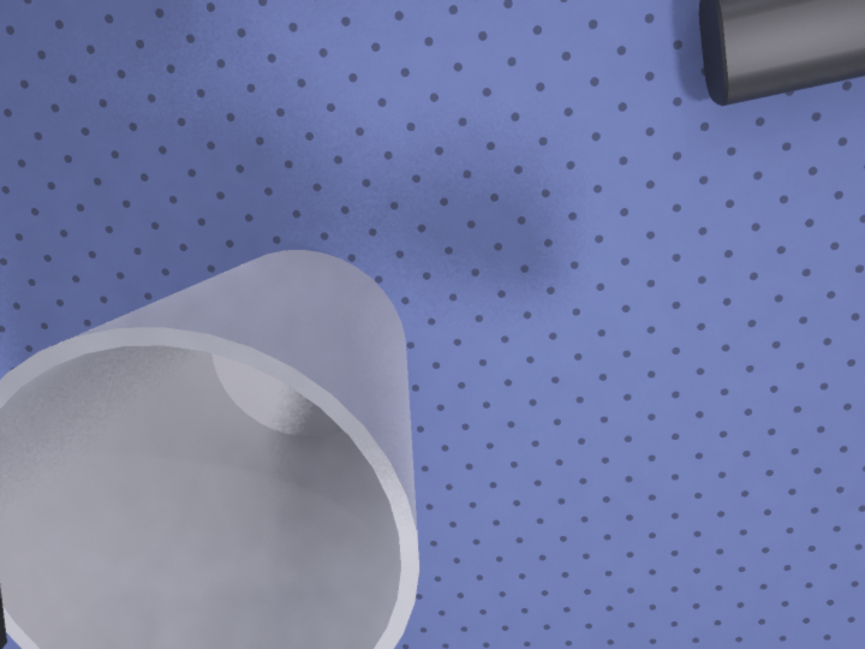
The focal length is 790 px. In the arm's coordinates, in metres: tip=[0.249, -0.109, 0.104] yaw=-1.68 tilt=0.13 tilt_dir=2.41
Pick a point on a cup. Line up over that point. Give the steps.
Cup: pixel (215, 470)
Going straight down, the gripper lands at: (504, 258)
Gap right in the picture: about -0.071 m
Gap up in the picture: about -0.052 m
Picture right, in the arm's axes = (cos(yaw), sin(yaw)) = (cos(-1.68), sin(-1.68)) = (-0.109, -0.994)
Picture up, in the arm's axes = (-sin(yaw), cos(yaw)) = (0.994, -0.109)
Move = gap right * picture right + gap up * picture up = -0.071 * (-0.109, -0.994) + (-0.052) * (0.994, -0.109) = (-0.044, 0.076) m
Target = tip + move = (0.249, -0.109) + (-0.044, 0.076) = (0.205, -0.033) m
Length of the move = sqrt((-0.044)^2 + 0.076^2) = 0.088 m
Lined up before moving (within 0.02 m)? 0.088 >= 0.02, so no
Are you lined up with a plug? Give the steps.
Plug: pixel (779, 46)
Going straight down, the gripper lands at: (504, 258)
Gap right in the picture: about 0.053 m
Gap up in the picture: about 0.054 m
Picture right, in the arm's axes = (cos(yaw), sin(yaw)) = (cos(-1.68), sin(-1.68)) = (-0.109, -0.994)
Picture up, in the arm's axes = (-sin(yaw), cos(yaw)) = (0.994, -0.109)
Move = gap right * picture right + gap up * picture up = 0.053 * (-0.109, -0.994) + 0.054 * (0.994, -0.109) = (0.048, -0.059) m
Target = tip + move = (0.249, -0.109) + (0.048, -0.059) = (0.297, -0.168) m
Length of the move = sqrt(0.048^2 + (-0.059)^2) = 0.076 m
Lined up (within 0.02 m)? 0.076 >= 0.02, so no
